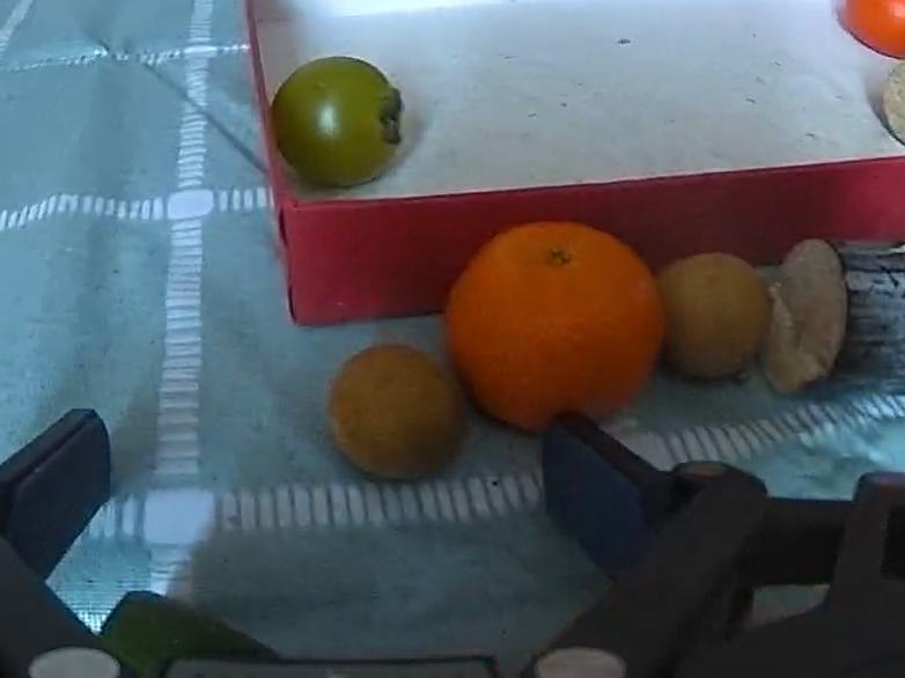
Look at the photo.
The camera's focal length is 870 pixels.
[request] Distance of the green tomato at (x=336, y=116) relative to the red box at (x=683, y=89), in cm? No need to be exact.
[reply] approx. 14 cm
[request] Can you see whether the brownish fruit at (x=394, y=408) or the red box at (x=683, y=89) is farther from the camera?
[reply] the red box
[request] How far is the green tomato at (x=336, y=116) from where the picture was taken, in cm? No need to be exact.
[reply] approx. 22 cm
